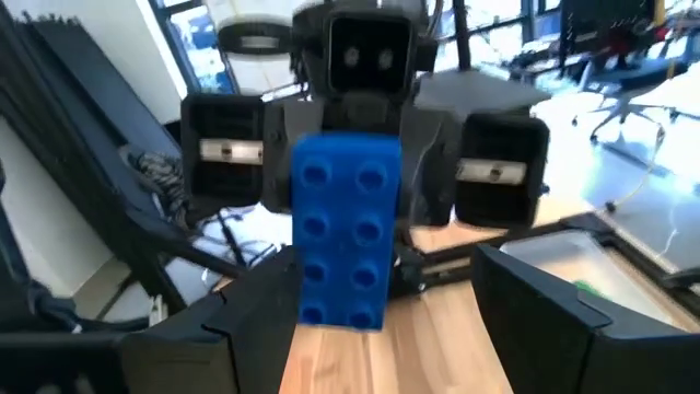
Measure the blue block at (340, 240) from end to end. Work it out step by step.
Real span ≈ 6.4 cm
Edge pixels: (334, 324), (348, 134)
Span in pixels = √((348 − 334)² + (324 − 134)²) = 191 px
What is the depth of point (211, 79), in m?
3.24
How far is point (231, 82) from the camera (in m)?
3.25
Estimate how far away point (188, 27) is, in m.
3.04
